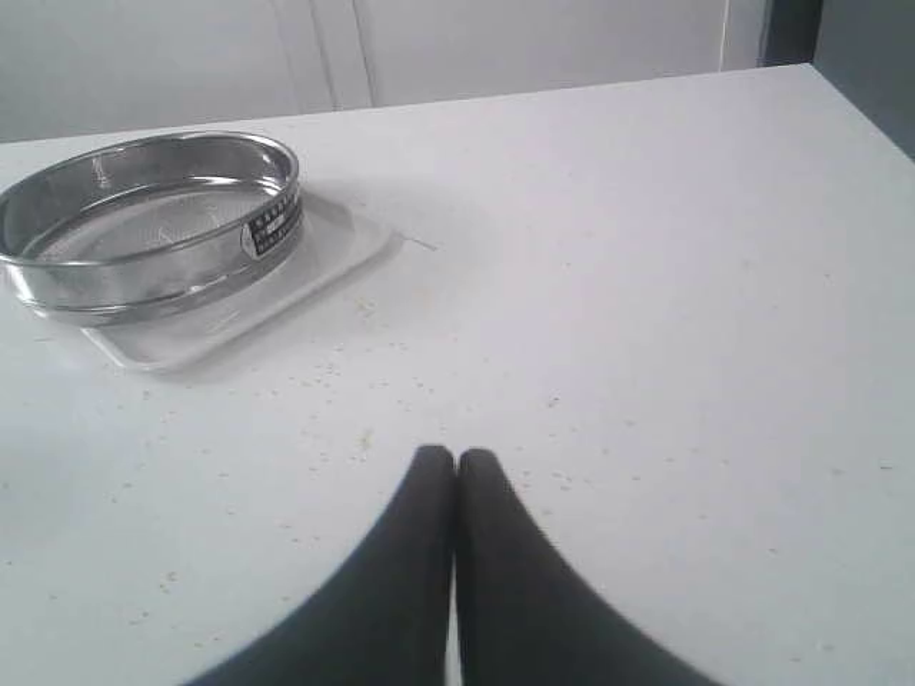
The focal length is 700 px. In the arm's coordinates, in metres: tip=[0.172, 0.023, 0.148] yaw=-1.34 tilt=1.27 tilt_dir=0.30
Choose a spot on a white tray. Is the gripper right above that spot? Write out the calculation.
White tray: pixel (236, 326)
Going straight down, the gripper lands: below the image
Error right in the image ≈ -0.161 m
Error up in the image ≈ 0.260 m
Image right, in the arm's axes = (cos(yaw), sin(yaw)) = (cos(-1.34), sin(-1.34)) = (0.229, -0.973)
Image up, in the arm's axes = (-sin(yaw), cos(yaw)) = (0.973, 0.229)
Move = error right × image right + error up × image up = -0.161 × (0.229, -0.973) + 0.260 × (0.973, 0.229) = (0.216, 0.216) m
Goal = tip + move = (0.172, 0.023) + (0.216, 0.216) = (0.388, 0.239) m
Distance to move = √(0.216² + 0.216²) = 0.305 m
Lined up (within 0.02 m)? 0.305 ≥ 0.02, so no
